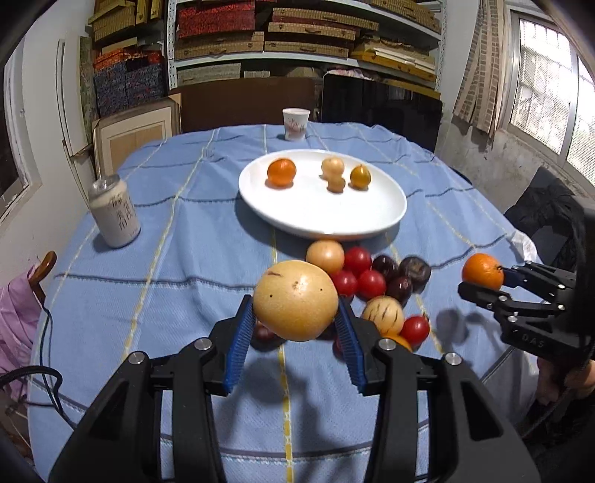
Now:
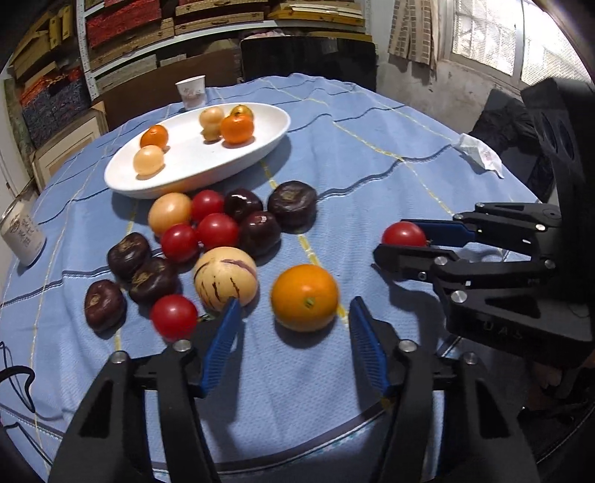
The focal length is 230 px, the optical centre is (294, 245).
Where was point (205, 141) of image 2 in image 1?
[329, 189]
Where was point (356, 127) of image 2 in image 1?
[440, 205]
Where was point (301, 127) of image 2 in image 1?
hidden
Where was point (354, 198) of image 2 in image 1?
[445, 274]
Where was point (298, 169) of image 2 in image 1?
[408, 241]
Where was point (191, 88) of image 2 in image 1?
[296, 120]
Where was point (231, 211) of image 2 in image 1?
[381, 271]
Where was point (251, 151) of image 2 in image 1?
[390, 224]
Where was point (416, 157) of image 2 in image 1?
[481, 244]
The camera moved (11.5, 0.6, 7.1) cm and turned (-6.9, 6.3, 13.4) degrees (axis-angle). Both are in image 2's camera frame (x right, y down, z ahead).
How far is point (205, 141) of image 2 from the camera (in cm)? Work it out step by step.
In image 1: (329, 189)
Lens distortion: too large to triangulate
Depth ≈ 28.7 cm
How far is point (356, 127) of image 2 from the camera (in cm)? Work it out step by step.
In image 1: (440, 205)
Lens distortion: too large to triangulate
Depth ≈ 31.9 cm
